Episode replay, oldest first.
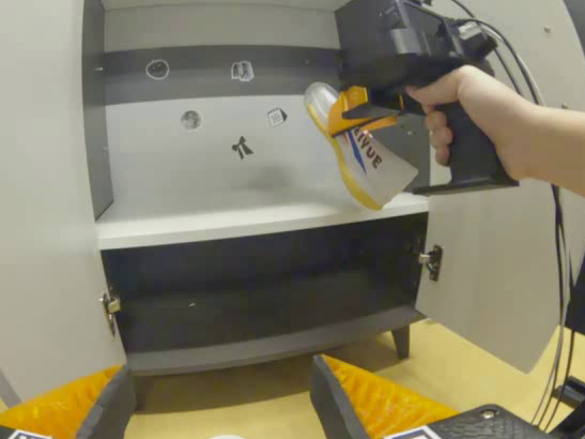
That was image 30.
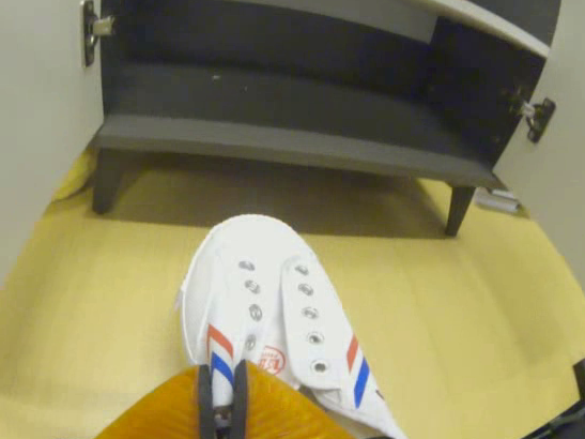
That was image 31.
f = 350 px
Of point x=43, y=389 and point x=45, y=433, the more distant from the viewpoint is point x=43, y=389.
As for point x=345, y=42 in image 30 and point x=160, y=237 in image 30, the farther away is point x=345, y=42 in image 30.
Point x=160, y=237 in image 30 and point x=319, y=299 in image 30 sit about 13.0 inches from each other.
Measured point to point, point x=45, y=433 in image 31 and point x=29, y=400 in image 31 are 1.2 inches apart.
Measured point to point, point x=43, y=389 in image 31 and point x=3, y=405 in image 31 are 1.6 inches apart.
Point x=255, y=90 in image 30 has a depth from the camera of 25.3 inches.
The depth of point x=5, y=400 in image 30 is 4.5 inches.
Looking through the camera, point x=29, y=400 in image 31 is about 6.3 inches away.
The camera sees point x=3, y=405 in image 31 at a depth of 5.8 inches.
